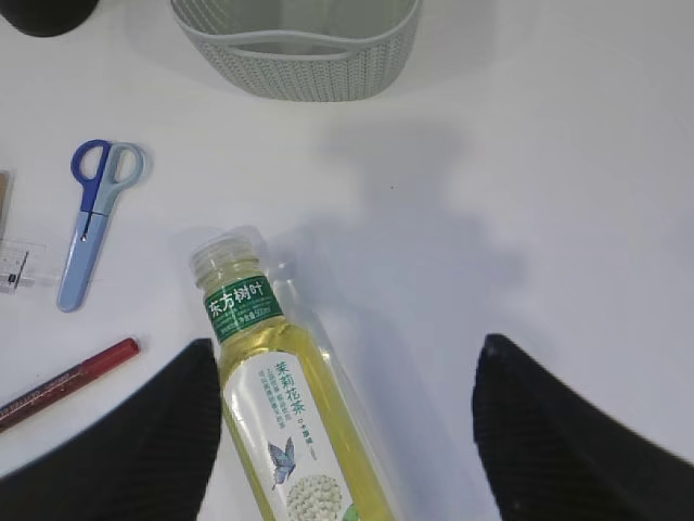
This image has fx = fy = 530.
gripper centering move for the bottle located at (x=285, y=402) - Left 0.028 metres; down 0.118 metres.
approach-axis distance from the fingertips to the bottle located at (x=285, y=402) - 0.119 metres.
